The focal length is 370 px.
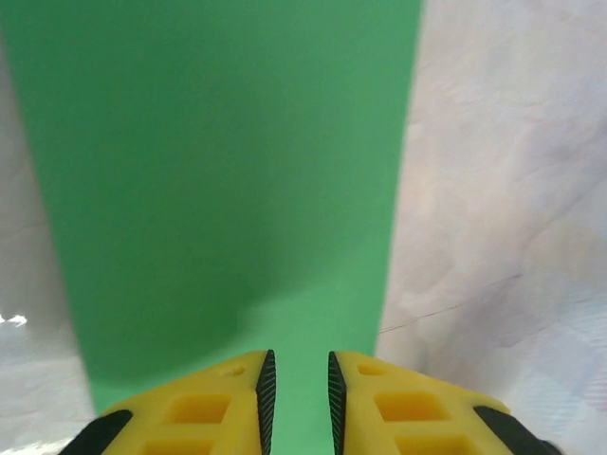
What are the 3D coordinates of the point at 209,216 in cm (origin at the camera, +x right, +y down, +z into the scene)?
(-2.3, -0.3, 9.5)

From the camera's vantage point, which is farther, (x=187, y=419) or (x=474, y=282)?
(x=474, y=282)

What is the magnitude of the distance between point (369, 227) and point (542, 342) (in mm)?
194

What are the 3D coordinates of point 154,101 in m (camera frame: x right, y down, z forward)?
(-0.031, -0.027, 0.079)

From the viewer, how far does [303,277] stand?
11.9 centimetres

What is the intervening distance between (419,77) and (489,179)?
6.0cm

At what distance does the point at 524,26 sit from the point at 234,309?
0.442ft

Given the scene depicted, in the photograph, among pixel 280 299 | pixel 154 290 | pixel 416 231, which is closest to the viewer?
pixel 154 290

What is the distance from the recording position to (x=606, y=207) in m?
0.21

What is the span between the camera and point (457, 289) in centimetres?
16.6

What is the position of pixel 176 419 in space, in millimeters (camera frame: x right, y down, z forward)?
(-22, 35, 67)

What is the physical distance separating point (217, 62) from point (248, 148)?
0.069 ft

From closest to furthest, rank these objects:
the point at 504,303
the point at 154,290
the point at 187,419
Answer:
1. the point at 187,419
2. the point at 154,290
3. the point at 504,303

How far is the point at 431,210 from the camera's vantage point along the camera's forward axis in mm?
137

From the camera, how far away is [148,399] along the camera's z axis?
67 mm

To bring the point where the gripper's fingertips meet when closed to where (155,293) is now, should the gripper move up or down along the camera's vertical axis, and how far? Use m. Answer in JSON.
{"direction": "up", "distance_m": 0.018}

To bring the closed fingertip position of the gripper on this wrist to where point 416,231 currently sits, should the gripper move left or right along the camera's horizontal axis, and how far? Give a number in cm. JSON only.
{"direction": "right", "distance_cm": 4.3}

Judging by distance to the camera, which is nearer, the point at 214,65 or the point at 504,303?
the point at 214,65

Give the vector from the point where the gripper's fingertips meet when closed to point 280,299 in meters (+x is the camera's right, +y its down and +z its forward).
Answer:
(-0.006, -0.013, 0.024)

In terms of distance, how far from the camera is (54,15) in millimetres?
67

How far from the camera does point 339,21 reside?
0.09 m

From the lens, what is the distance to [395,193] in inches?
4.92

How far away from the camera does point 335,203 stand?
0.374 feet

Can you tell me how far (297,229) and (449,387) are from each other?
0.06 m

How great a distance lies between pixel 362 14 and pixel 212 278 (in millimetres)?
80

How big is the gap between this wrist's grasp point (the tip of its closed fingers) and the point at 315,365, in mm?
47
